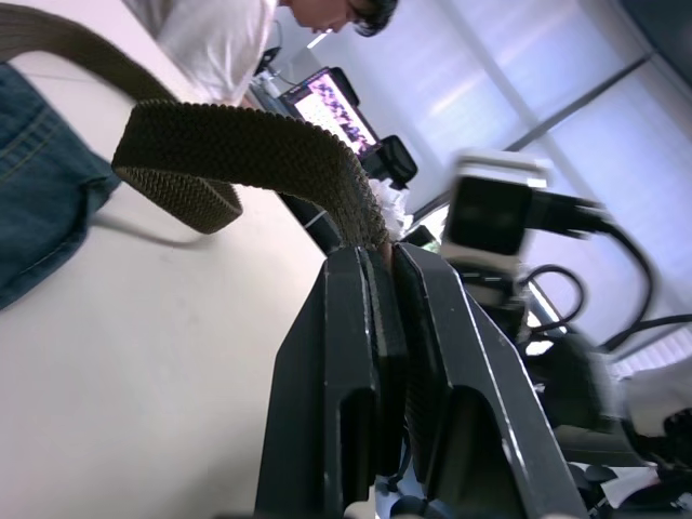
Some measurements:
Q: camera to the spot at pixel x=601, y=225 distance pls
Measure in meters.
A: roughly 0.197 m
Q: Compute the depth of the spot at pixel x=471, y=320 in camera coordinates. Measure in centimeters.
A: roughly 6.7 cm
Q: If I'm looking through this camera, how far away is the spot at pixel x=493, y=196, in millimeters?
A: roughly 207 mm
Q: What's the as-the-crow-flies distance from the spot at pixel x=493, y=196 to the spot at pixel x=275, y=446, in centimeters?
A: roughly 18.0 cm
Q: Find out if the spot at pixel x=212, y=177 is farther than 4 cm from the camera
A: yes
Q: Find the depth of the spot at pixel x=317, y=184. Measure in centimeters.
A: roughly 10.1 cm
